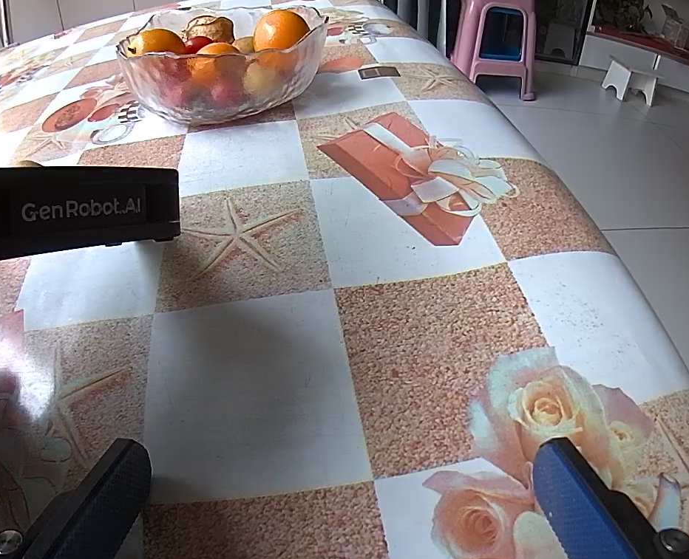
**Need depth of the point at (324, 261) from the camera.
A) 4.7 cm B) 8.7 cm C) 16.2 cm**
C

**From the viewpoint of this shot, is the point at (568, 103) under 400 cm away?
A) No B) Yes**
B

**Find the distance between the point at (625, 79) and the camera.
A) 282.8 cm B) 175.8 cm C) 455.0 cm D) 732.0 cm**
B

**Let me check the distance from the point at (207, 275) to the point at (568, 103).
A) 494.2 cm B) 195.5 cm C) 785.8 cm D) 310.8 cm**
B

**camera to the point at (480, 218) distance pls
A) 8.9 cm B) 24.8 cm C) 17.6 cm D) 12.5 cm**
C

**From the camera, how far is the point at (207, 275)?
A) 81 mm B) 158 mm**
B

